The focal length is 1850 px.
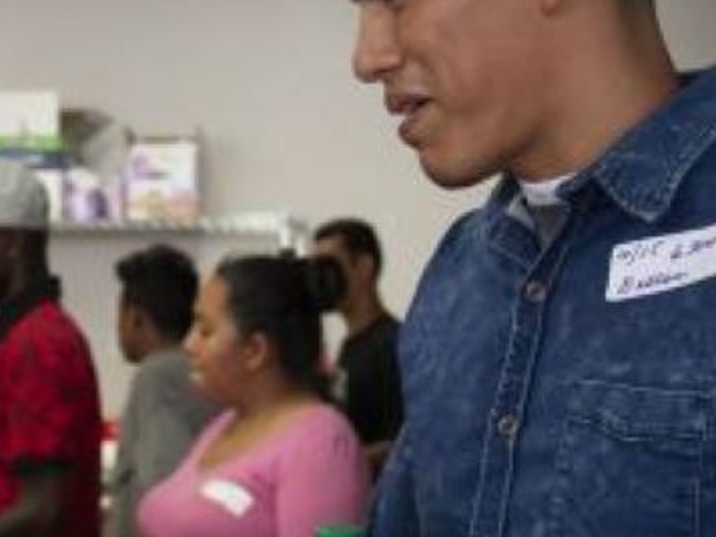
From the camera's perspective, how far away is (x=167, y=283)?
489 cm

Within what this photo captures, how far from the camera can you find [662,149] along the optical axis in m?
1.37

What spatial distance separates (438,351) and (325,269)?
12.3 feet

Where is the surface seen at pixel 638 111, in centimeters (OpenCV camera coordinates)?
(21, -12, 143)

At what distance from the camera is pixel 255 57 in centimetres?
805

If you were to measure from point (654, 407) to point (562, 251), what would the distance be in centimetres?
18

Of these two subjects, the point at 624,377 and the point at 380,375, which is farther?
the point at 380,375

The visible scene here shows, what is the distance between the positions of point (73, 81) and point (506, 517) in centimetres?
696

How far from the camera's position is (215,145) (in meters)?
8.02

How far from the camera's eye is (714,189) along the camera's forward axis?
134cm

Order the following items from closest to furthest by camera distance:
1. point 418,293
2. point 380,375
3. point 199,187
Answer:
point 418,293, point 380,375, point 199,187

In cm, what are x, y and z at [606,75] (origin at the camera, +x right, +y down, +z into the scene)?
(18, -14, 142)

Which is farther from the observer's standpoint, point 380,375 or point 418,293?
point 380,375

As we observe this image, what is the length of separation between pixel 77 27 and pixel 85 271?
108 centimetres

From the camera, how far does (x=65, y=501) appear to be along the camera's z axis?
3483mm

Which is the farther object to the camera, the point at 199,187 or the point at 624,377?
the point at 199,187

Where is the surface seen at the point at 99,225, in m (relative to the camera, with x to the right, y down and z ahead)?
(-1.08, -0.18, 7.74)

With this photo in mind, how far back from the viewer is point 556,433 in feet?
4.42

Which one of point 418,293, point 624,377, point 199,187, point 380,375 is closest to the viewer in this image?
point 624,377

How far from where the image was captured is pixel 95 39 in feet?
26.7

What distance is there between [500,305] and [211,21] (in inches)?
266

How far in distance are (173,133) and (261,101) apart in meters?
0.40

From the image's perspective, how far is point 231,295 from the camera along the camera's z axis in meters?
3.53
